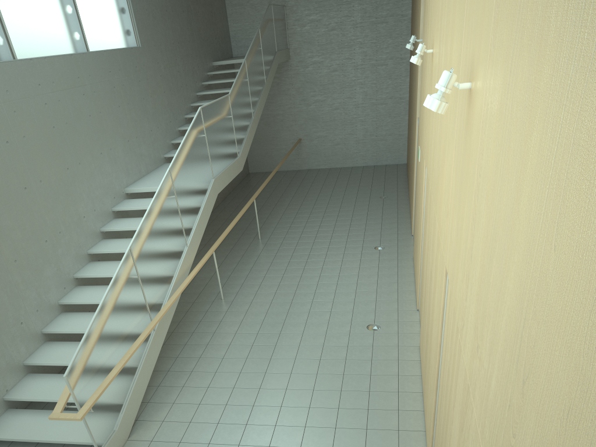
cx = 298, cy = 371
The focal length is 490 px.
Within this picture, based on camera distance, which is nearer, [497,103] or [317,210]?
[497,103]

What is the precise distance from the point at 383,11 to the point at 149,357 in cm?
1160

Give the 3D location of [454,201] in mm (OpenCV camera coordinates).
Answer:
(938, -1022, 2967)

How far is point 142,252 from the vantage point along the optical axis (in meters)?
5.62

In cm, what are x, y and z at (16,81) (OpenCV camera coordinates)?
(-328, -338, 576)

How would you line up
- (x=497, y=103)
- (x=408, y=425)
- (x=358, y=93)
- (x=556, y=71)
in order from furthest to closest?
1. (x=358, y=93)
2. (x=408, y=425)
3. (x=497, y=103)
4. (x=556, y=71)

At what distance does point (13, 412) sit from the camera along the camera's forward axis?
564 cm

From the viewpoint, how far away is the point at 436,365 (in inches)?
154

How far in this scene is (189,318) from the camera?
7.52m

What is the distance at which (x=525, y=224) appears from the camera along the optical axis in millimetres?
1358

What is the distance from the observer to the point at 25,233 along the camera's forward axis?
19.5 ft

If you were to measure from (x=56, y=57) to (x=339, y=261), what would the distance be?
16.5ft

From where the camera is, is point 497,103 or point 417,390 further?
point 417,390

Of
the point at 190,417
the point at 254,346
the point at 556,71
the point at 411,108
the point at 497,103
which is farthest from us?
the point at 411,108

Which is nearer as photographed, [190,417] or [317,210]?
[190,417]

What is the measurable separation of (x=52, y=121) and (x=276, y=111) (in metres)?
9.06

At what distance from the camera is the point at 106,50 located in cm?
759

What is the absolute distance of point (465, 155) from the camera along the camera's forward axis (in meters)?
2.54

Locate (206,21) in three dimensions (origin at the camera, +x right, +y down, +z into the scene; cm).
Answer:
(-213, -811, 1147)

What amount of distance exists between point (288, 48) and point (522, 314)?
1437cm

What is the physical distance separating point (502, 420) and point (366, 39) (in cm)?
1413

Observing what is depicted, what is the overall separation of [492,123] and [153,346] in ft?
15.7

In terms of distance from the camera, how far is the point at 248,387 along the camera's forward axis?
5.91m
